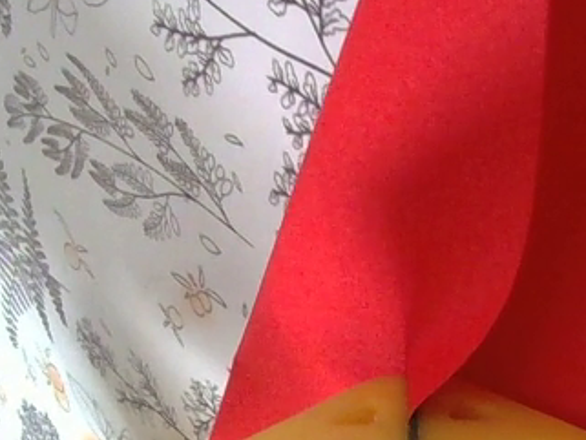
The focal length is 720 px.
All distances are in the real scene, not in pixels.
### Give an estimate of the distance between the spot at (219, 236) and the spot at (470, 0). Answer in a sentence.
The distance from the spot at (219, 236) to the spot at (470, 0) is 8.2 centimetres.

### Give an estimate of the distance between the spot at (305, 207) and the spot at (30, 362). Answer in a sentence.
The distance from the spot at (305, 207) to the spot at (30, 362) is 20.5 centimetres.

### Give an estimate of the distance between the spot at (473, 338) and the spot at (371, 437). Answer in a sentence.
The distance from the spot at (473, 338) to the spot at (371, 437) is 1.8 centimetres.

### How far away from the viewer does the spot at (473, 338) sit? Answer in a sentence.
The camera's distance to the spot at (473, 338) comes out to 8.5 centimetres.

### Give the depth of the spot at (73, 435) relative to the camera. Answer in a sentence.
The depth of the spot at (73, 435) is 26.4 centimetres.

